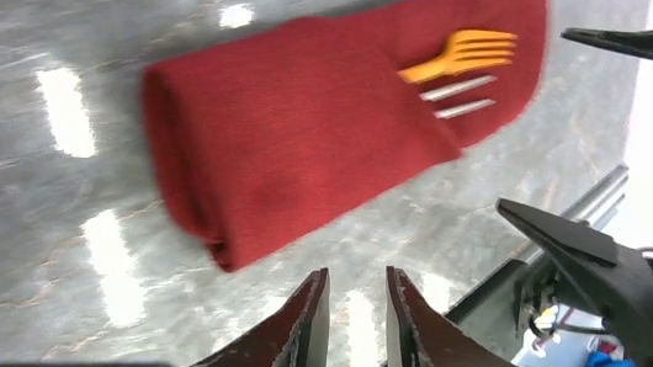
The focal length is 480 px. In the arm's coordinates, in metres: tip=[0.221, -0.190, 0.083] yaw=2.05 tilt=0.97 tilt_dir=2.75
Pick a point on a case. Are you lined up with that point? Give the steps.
Case: at (293, 144)
Going straight down, the gripper lands at: (251, 239)
Gap right in the image ≈ 0.022 m
Gap up in the image ≈ 0.034 m
Image right, in the arm's axes = (cos(yaw), sin(yaw)) = (cos(2.05), sin(2.05)) = (-0.461, 0.887)
Image up, in the arm's axes = (-sin(yaw), cos(yaw)) = (-0.887, -0.461)
Move = gap right × image right + gap up × image up = 0.022 × (-0.461, 0.887) + 0.034 × (-0.887, -0.461) = (-0.040, 0.004) m
Target = tip + move = (0.221, -0.190) + (-0.040, 0.004) = (0.181, -0.186) m
Distance to move = √((-0.040)² + 0.004²) = 0.040 m
Lined up (within 0.02 m)? 0.040 ≥ 0.02, so no
